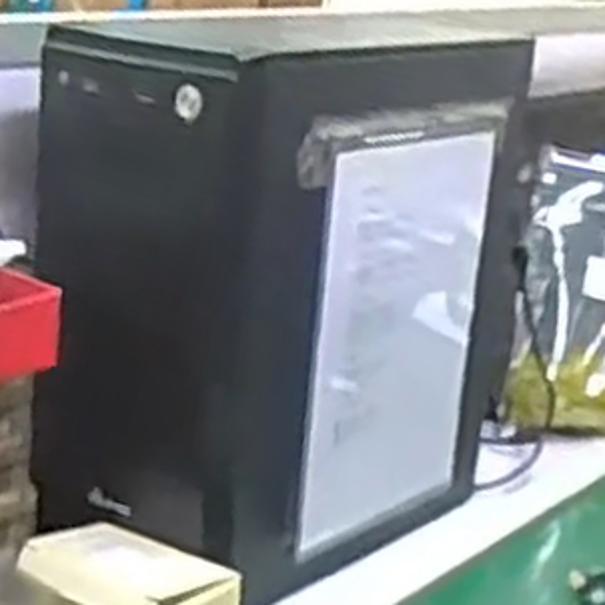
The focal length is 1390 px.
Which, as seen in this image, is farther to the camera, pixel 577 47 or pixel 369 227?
pixel 577 47

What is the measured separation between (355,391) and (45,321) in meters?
0.293

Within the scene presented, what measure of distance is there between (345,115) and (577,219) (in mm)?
562

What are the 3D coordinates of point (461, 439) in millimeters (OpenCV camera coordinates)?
(137, 119, 1203)

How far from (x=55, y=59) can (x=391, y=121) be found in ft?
0.800

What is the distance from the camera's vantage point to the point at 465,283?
3.751ft

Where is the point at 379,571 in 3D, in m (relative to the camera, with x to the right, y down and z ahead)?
(0.065, 0.226, 1.156)

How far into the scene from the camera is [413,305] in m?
1.083

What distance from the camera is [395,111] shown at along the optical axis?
101.9 centimetres

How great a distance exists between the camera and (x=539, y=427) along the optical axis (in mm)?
1431

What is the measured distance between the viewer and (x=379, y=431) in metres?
1.093

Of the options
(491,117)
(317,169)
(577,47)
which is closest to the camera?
(317,169)

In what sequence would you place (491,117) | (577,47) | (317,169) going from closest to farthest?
(317,169) → (491,117) → (577,47)

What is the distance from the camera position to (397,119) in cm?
102.0

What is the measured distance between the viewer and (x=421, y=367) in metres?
1.125

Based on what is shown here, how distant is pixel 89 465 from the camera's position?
3.475 feet

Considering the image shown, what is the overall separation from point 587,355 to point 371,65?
0.579 meters

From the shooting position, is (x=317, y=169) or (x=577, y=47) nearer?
(x=317, y=169)

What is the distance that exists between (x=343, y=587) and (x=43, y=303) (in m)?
0.412

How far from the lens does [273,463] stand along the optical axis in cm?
100.6

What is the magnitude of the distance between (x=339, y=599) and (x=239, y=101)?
0.426m

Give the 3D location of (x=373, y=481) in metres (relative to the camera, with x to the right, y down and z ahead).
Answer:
(0.057, 0.144, 1.109)
